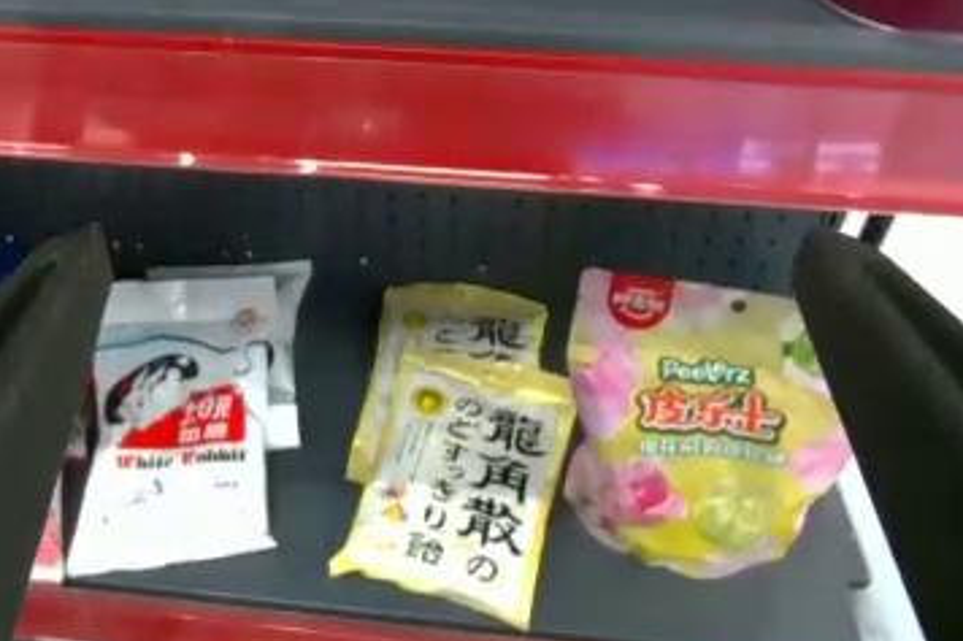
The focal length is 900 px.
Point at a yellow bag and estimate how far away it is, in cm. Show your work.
Pixel: (455, 501)
Endpoints: (381, 456), (550, 505)
Apparent span = √((550 - 381)² + (505 - 456)²) = 176 px
Physical span ≈ 12.1 cm
Depth = focal length · physical span / apparent span = 900 · 12.1 / 176 = 61.9 cm
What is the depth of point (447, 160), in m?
0.268
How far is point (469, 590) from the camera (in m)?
0.575
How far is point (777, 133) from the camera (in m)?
0.257
